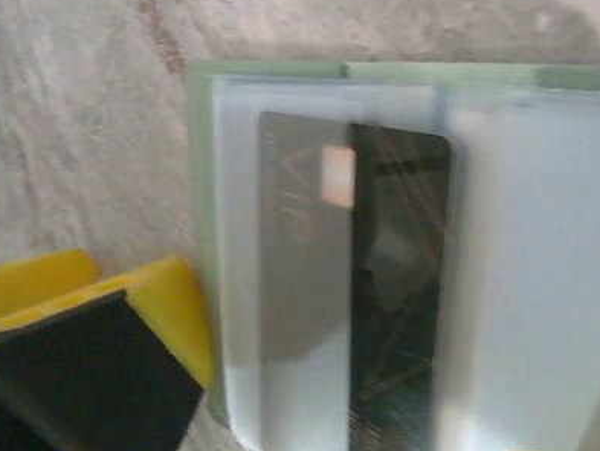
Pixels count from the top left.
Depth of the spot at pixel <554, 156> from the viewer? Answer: 8.4 cm.
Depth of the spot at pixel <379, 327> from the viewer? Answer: 11.6 cm.
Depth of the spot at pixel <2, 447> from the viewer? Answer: 13.7 cm.
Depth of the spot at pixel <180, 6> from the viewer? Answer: 18.0 cm.
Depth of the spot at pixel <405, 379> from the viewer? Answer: 11.2 cm.
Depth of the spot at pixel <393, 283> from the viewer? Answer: 11.2 cm.
